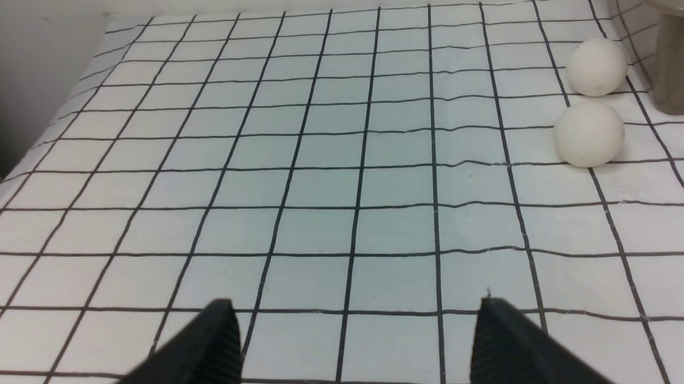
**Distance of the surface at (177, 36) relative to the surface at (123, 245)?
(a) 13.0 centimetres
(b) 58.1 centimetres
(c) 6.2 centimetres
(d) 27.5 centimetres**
(d) 27.5 centimetres

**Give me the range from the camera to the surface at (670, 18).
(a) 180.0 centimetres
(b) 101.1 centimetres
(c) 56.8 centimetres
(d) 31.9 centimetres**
(d) 31.9 centimetres

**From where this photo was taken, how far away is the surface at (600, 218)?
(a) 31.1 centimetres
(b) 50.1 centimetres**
(a) 31.1 centimetres

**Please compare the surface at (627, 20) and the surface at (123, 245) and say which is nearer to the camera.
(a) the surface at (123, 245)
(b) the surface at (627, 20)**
(a) the surface at (123, 245)

